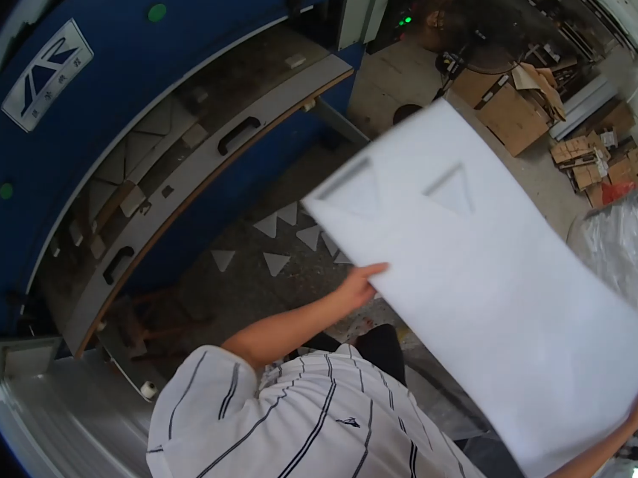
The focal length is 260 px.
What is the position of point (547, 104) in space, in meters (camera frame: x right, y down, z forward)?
(1.747, -1.060, 1.245)

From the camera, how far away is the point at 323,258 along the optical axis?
155.0 cm

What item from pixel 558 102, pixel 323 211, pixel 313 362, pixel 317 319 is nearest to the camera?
pixel 313 362

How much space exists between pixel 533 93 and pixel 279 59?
1.963m

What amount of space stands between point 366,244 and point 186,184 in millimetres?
498

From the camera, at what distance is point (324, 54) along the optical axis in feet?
2.404

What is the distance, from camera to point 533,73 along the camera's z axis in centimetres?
130.3

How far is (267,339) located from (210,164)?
1.557ft

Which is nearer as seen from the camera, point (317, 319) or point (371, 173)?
point (317, 319)

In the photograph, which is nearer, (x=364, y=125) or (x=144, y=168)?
(x=144, y=168)

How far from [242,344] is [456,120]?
0.762 metres

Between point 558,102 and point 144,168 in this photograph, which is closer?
point 144,168

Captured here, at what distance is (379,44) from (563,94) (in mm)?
2056

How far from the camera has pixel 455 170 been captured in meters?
0.589

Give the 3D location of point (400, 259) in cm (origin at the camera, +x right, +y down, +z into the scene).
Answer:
(17.8, 4.5, 55.4)

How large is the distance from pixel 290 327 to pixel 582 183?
3140mm

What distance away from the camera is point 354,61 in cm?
93.8

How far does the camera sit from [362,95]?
1.767 meters

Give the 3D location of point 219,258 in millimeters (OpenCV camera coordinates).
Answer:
(-613, 119, 1530)

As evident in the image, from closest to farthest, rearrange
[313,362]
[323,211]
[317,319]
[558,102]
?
[313,362] → [317,319] → [323,211] → [558,102]

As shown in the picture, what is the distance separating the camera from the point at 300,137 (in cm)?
160.6

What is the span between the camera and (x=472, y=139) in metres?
0.598

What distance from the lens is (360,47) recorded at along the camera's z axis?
869mm
